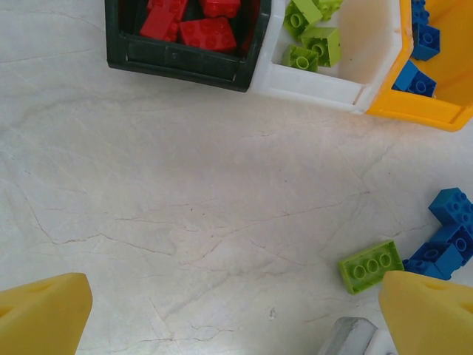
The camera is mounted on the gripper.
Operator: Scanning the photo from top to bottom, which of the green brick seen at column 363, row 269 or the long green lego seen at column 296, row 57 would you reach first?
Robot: the long green lego
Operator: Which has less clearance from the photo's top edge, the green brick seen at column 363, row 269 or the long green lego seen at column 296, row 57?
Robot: the long green lego
